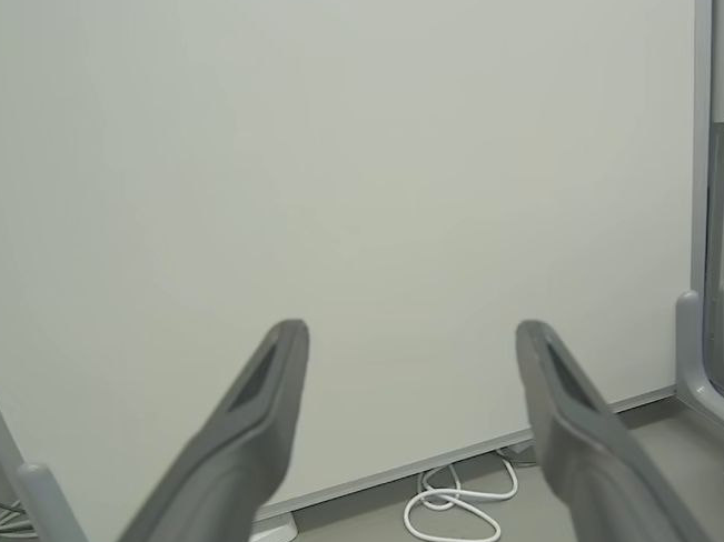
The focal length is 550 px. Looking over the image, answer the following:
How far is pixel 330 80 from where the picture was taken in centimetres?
63.9

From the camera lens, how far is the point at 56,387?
70.2cm

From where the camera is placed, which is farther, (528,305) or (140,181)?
(528,305)

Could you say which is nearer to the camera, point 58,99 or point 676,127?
point 58,99

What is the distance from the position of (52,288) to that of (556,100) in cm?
65.1

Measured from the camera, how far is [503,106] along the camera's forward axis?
0.670 m

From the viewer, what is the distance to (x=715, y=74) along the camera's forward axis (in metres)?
0.695

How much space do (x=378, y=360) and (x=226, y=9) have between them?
459 millimetres

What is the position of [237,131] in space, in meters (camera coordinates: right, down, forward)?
(-0.138, -0.158, 0.643)

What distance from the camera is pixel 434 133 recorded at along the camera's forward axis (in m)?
0.670

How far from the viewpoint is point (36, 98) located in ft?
2.003

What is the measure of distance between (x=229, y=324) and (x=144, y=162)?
21.4 centimetres

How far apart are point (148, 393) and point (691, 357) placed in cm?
81.0

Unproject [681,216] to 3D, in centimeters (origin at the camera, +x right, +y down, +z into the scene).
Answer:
(46.9, -8.2, 74.5)

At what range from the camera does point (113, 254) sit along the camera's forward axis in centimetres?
66.5

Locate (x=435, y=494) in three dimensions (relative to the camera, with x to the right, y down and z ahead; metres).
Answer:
(0.116, 0.352, 0.824)

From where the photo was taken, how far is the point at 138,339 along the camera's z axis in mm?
698

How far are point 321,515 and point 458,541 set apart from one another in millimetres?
231

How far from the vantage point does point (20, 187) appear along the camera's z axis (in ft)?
2.077

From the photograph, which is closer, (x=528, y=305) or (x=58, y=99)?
(x=58, y=99)

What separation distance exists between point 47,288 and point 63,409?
161 millimetres
